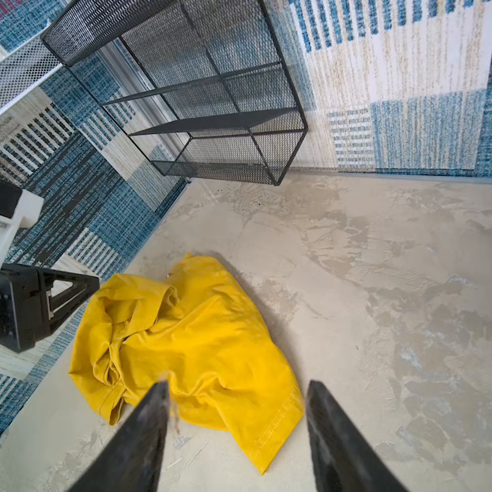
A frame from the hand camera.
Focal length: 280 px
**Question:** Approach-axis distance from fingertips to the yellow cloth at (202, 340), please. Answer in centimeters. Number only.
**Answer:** 23.1

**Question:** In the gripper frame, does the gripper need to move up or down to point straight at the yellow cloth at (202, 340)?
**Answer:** down

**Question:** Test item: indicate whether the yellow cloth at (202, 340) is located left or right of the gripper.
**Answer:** left

